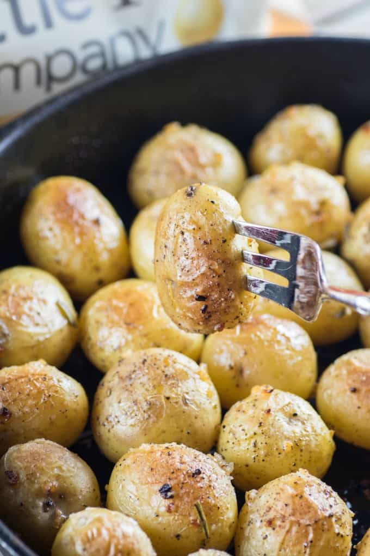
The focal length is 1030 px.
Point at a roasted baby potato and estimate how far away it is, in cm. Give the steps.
Position in the image: (203, 260)
Edges: (194, 186), (209, 332)
Size in the image = sqrt((209 - 194)^2 + (332 - 186)^2) = 147 px
Real size ≈ 4.2 cm
Depth = focal length * real size / size in the image = 1030 * 4.2 / 147 = 29.4 cm
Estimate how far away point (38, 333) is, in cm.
34.5
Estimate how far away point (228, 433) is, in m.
0.31
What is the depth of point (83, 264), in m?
0.38
